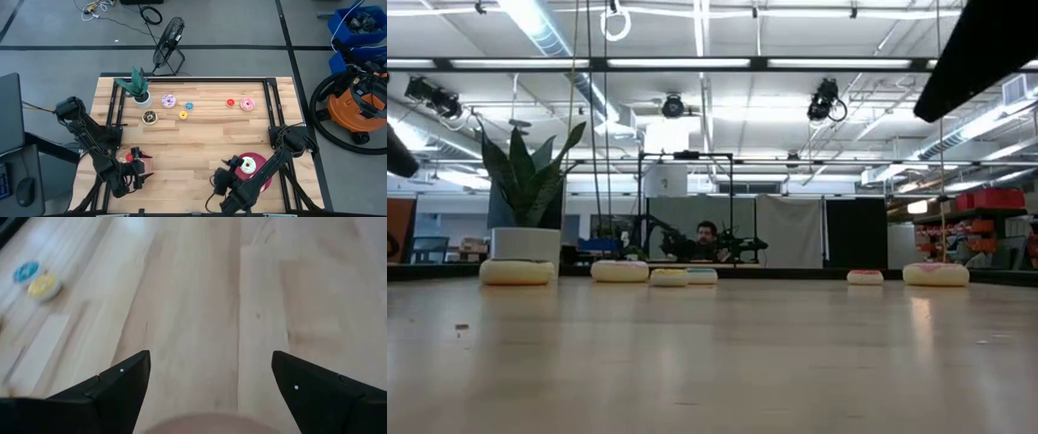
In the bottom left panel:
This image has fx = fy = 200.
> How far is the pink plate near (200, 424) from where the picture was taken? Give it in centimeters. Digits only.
16.4
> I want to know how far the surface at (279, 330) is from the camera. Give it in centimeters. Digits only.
19.1
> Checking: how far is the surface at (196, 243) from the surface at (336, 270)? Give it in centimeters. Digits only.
18.1
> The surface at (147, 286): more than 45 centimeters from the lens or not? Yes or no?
no
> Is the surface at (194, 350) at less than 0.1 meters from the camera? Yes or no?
no
